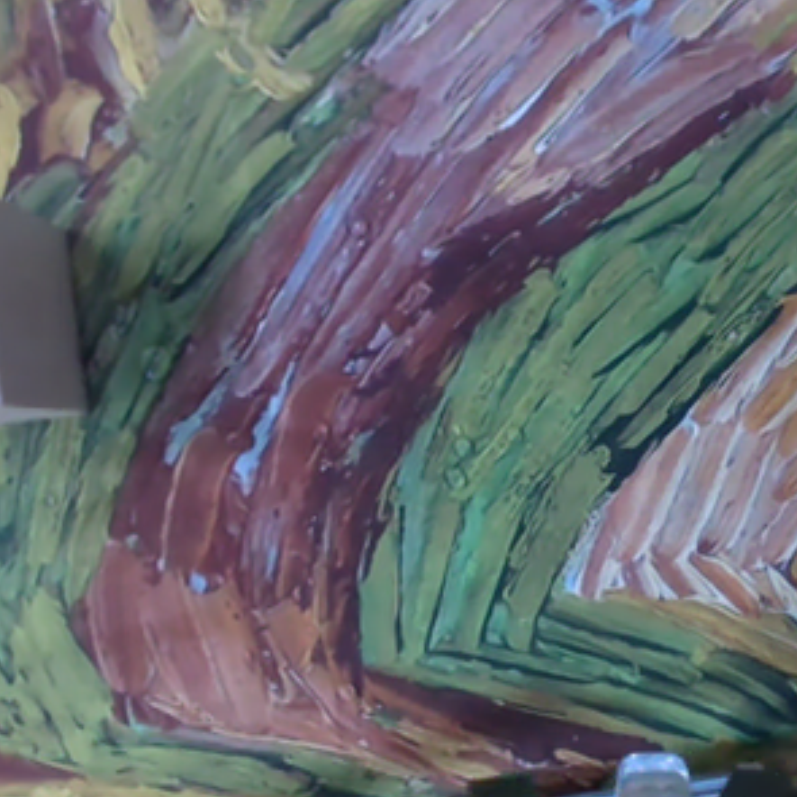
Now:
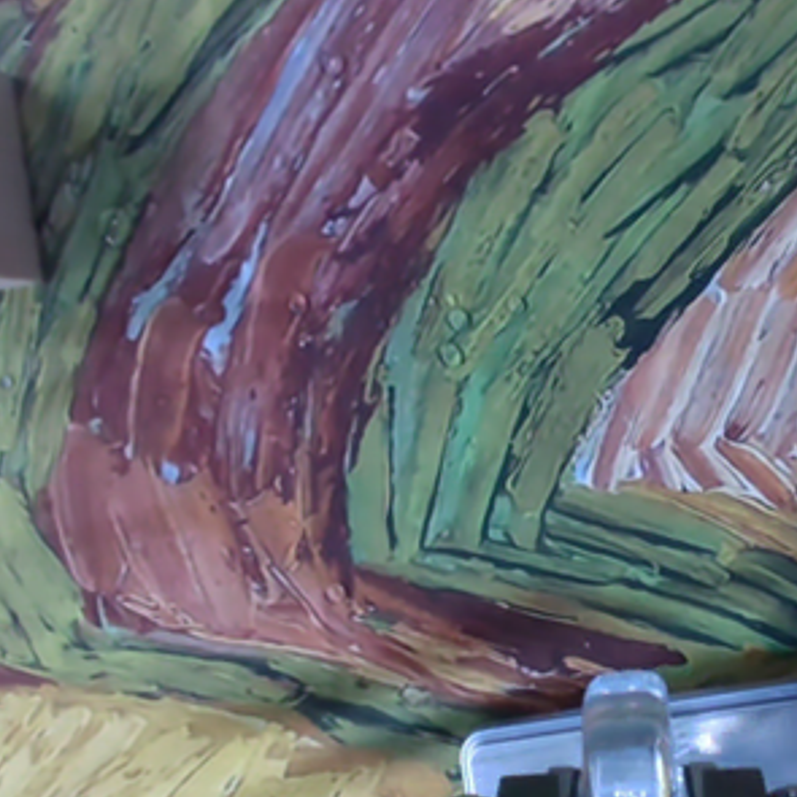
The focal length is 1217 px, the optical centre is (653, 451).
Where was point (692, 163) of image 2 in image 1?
[669, 315]
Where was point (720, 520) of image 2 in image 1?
[693, 624]
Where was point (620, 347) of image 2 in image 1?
[605, 472]
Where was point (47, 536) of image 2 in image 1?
[82, 641]
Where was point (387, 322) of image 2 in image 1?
[400, 450]
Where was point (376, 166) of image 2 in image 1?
[394, 314]
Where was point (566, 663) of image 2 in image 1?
[556, 755]
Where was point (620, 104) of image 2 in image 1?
[607, 264]
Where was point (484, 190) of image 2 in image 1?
[489, 336]
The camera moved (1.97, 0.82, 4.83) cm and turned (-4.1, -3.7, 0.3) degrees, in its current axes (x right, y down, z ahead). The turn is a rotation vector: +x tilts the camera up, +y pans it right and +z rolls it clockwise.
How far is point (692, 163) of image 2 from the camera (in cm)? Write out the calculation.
Match in image 1: (669, 315)
Lens distortion: small
Without the rotation = (669, 315) rotated by (4.1, 3.7, -0.3) degrees = (747, 225)
Disparity in y = 225 − 163 = 62 px
Pixels from centre = 225 − 451 = -226 px
Depth = (focal length × move down − pixels from centre × move ahead) ÷ disparity = (1217 × 0.82 − (-226) × 4.83) ÷ 62 = (997.94 − (-1091.58)) ÷ 62 = 2089.52 ÷ 62 = 33.7 cm
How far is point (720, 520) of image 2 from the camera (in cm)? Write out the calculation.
Match in image 1: (693, 624)
Lens distortion: small
Without the rotation = (693, 624) rotated by (4.1, 3.7, -0.3) degrees = (772, 536)
Disparity in x = 772 − 720 = 52 px
Pixels from centre = 772 − 653 = 119 px
Depth = (focal length × move right − pixels from centre × move ahead) ÷ disparity = (1217 × 1.97 − 119 × 4.83) ÷ 52 = (2397.49 − 574.77) ÷ 52 = 1822.72 ÷ 52 = 35.1 cm
